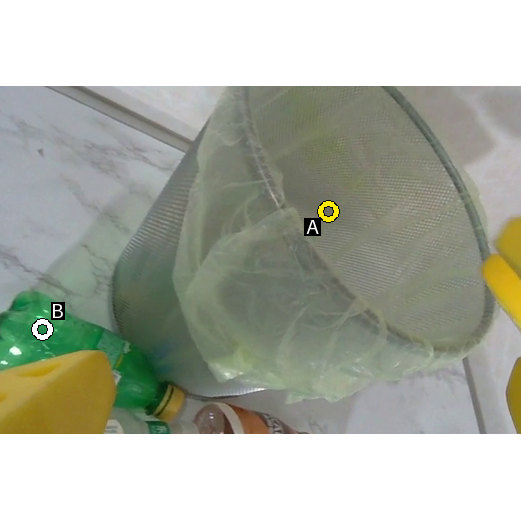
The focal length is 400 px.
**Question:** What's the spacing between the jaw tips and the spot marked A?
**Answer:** 375 millimetres

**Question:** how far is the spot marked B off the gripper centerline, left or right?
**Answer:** 204 millimetres left

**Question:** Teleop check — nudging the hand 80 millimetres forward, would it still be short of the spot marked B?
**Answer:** Yes

